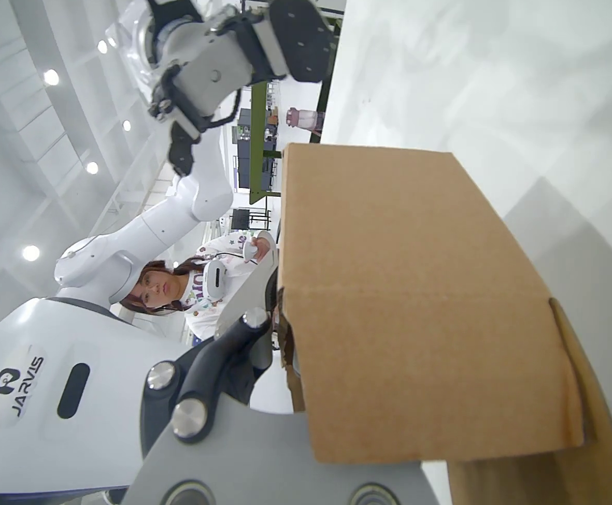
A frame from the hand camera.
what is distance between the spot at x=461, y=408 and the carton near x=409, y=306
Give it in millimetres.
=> 26 mm
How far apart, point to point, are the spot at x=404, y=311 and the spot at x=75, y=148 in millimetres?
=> 6040 mm
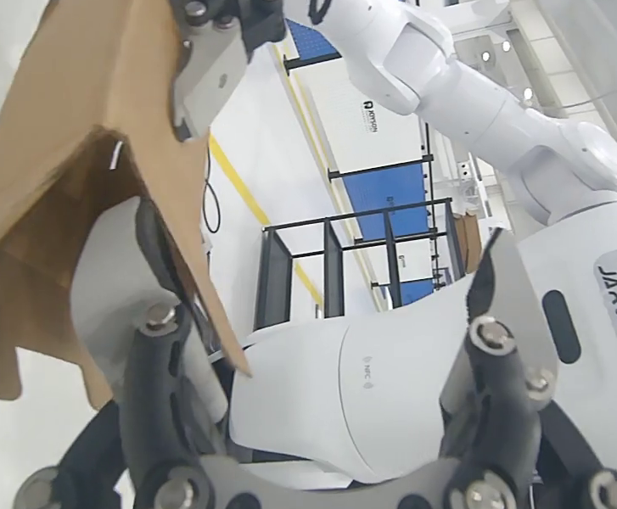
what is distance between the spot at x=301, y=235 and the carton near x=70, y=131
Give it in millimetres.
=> 2765 mm
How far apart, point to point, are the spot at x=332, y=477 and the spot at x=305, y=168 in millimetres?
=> 3025 mm
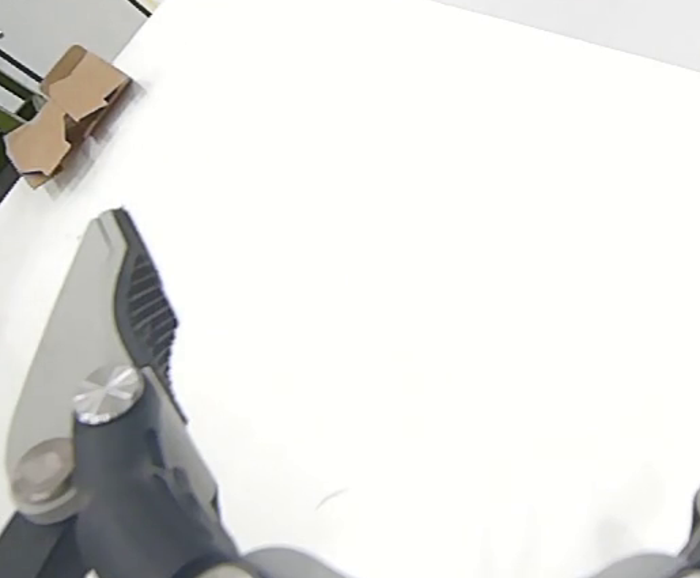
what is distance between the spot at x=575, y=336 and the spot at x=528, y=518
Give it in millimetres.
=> 84 mm
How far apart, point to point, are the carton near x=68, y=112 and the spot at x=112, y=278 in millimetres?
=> 723 mm
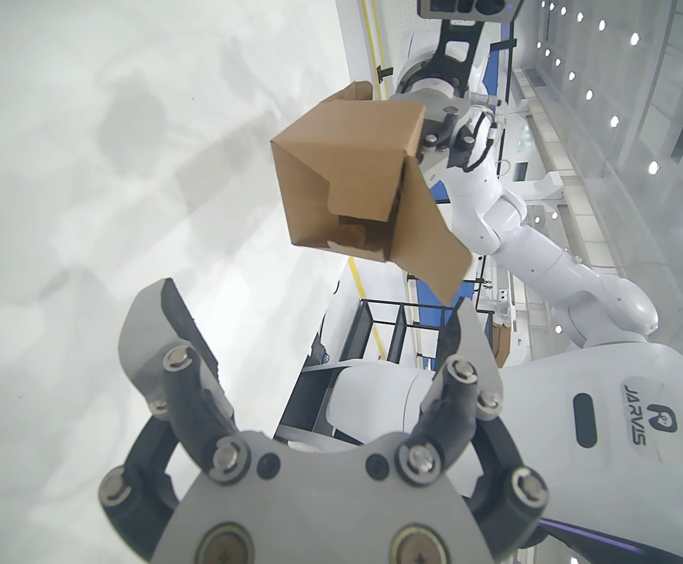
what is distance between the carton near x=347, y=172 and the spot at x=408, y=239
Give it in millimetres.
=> 53 mm
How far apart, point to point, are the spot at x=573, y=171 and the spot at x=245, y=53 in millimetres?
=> 6608 mm
